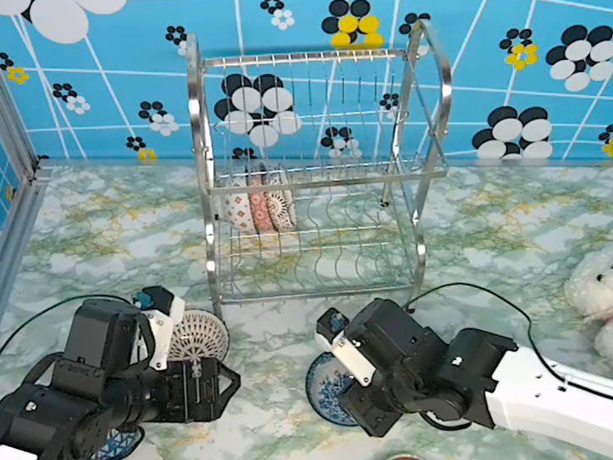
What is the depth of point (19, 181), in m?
1.25
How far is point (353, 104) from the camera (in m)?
1.14
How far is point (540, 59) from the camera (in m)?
1.09
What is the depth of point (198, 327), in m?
0.97
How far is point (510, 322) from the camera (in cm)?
100.7
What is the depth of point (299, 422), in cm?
90.3
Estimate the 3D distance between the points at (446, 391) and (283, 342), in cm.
43.5
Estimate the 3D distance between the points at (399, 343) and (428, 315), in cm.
40.1
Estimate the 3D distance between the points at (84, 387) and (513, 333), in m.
0.68
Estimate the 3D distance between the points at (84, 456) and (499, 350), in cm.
38.1
